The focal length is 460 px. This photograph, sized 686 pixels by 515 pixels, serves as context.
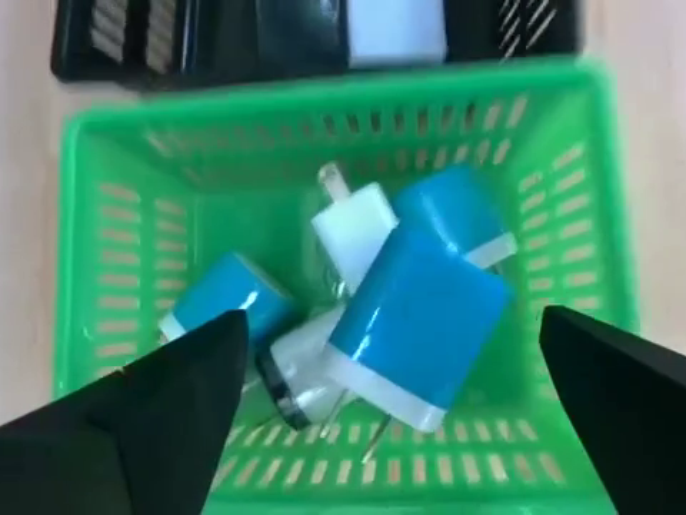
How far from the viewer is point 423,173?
6.86 inches

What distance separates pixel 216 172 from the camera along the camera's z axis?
0.556ft

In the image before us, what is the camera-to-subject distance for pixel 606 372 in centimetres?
8.2

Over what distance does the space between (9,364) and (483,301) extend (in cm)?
19.4

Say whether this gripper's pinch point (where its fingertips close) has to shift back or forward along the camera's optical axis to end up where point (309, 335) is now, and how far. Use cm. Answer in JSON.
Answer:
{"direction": "forward", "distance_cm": 3.9}

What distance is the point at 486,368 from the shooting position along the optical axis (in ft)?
0.533

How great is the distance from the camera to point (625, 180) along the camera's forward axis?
16.8cm

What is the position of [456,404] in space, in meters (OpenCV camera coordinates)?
(0.040, 0.051, 0.162)

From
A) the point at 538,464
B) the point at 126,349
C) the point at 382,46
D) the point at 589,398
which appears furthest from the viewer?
the point at 382,46

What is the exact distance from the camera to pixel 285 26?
182 millimetres

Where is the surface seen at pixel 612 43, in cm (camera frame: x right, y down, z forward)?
(10.5, -8.3, 17.5)

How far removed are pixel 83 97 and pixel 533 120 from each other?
7.31 inches

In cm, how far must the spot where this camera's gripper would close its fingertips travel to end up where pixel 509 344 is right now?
7.0

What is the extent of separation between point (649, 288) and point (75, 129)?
0.642 ft

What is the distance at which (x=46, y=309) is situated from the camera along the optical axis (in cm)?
19.6

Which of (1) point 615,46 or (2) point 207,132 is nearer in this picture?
(2) point 207,132

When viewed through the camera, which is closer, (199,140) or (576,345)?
(576,345)

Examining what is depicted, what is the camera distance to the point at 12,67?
213 mm

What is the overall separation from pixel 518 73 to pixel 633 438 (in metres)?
0.091

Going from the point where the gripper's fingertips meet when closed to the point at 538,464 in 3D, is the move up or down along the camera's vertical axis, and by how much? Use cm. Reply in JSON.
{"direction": "down", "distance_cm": 3.9}

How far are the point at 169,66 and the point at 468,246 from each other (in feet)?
0.444

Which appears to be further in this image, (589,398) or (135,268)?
(135,268)

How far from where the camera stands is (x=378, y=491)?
0.119m

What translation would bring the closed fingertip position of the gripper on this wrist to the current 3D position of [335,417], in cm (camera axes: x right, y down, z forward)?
(-1.8, 3.3, 4.0)

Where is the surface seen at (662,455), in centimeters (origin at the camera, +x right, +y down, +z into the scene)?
(5.0, 3.1, 7.0)

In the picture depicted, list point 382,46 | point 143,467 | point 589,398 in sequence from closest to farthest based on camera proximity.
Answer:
point 143,467 < point 589,398 < point 382,46

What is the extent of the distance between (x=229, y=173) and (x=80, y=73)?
54 mm
